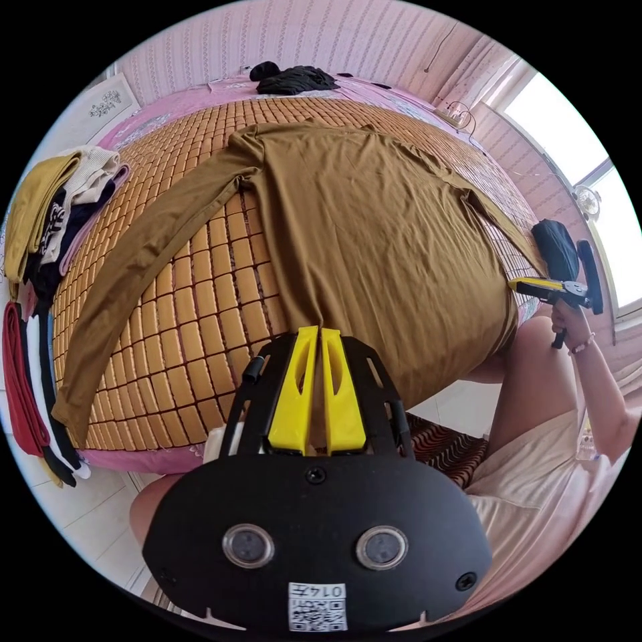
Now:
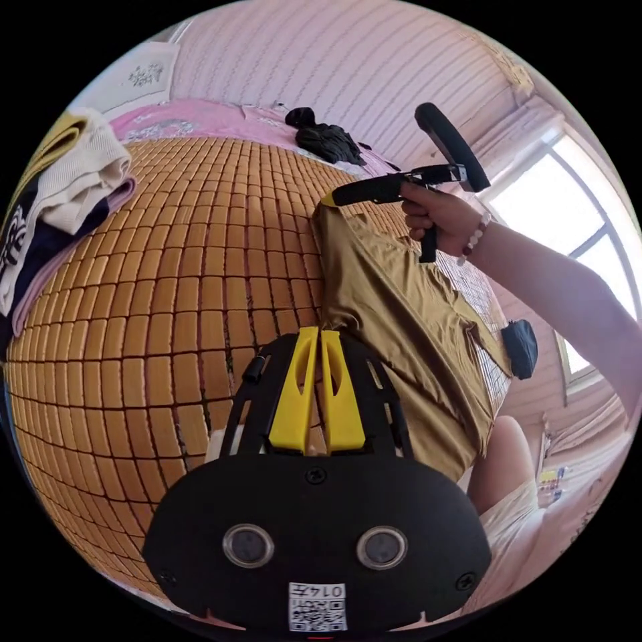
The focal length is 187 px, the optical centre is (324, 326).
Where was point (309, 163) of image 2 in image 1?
[266, 102]
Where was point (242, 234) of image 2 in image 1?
[195, 161]
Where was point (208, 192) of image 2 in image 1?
[176, 150]
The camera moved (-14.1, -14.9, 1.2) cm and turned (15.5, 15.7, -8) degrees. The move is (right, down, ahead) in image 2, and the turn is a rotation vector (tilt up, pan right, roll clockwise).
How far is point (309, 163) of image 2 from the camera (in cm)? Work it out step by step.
Match in image 1: (266, 102)
Lens distortion: too large to triangulate
Depth by eye ≈ 39.1 cm
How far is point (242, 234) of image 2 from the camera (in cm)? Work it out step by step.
Match in image 1: (195, 161)
Lens distortion: too large to triangulate
Depth by eye ≈ 19.2 cm
